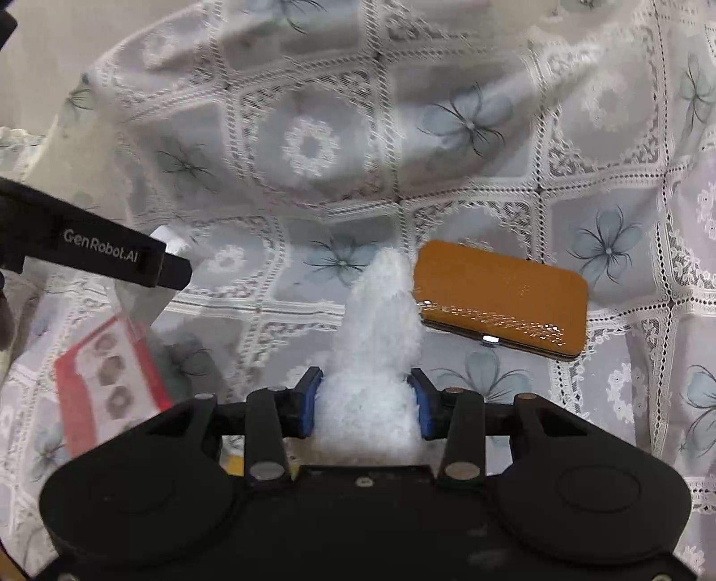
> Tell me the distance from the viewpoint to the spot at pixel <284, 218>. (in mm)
Around 301 mm.
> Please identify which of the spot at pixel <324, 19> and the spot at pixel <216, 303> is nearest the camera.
The spot at pixel <324, 19>.
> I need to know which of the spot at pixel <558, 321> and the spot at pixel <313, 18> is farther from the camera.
The spot at pixel <558, 321>.
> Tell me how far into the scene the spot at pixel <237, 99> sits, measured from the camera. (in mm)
Around 222 mm.
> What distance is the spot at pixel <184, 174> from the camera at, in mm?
Around 272 mm.
